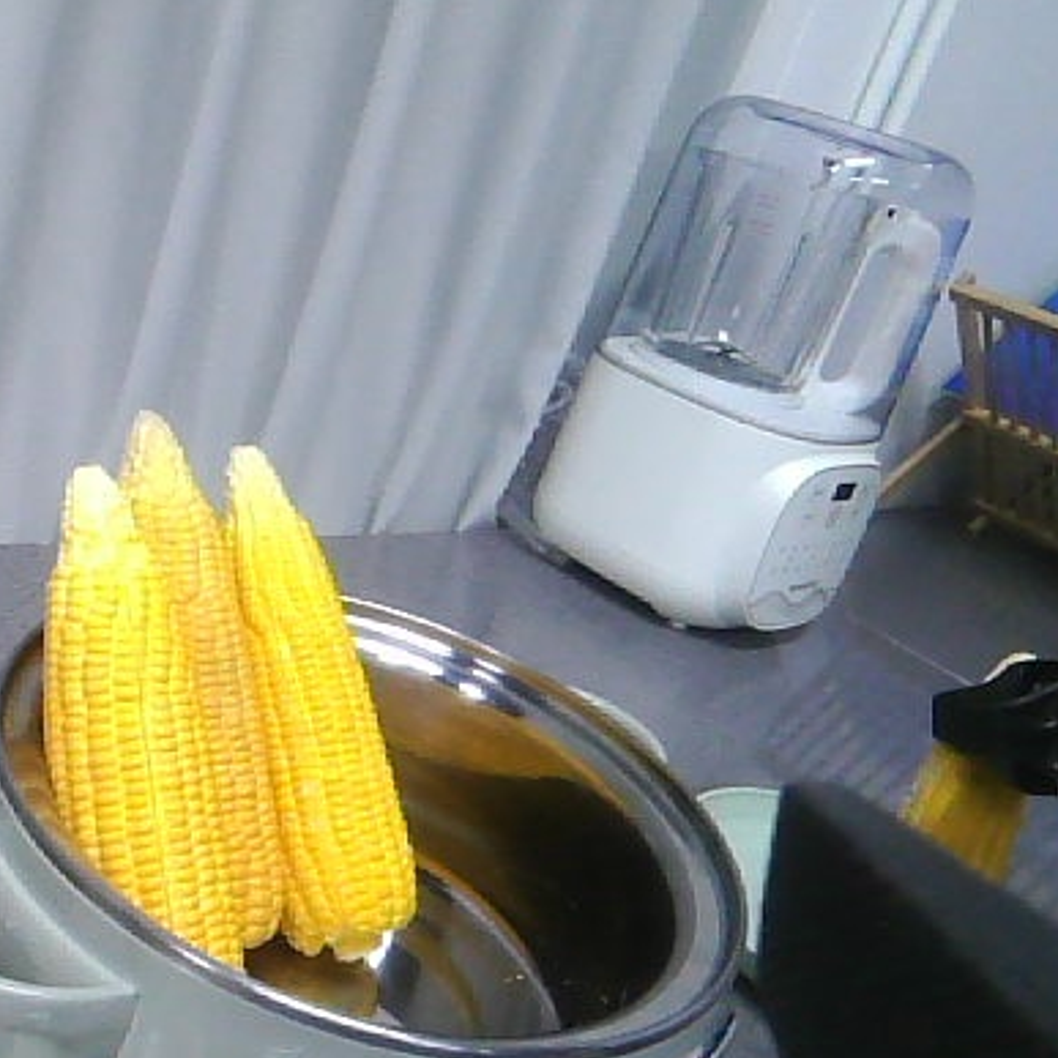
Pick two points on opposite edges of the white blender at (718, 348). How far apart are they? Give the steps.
True size: about 20.7 cm
Edges: (621, 306), (884, 421)
Apparent size = sqrt((884 - 621)^2 + (421 - 306)^2) = 287 px
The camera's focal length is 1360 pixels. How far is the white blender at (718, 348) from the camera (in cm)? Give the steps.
Depth = focal length * true size / apparent size = 1360 * 20.7 / 287 = 98.1 cm
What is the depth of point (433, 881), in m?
0.509
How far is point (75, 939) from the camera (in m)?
0.328
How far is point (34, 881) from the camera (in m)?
0.338
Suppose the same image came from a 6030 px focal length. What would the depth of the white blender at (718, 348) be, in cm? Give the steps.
Depth = focal length * true size / apparent size = 6030 * 20.7 / 287 = 434.9 cm
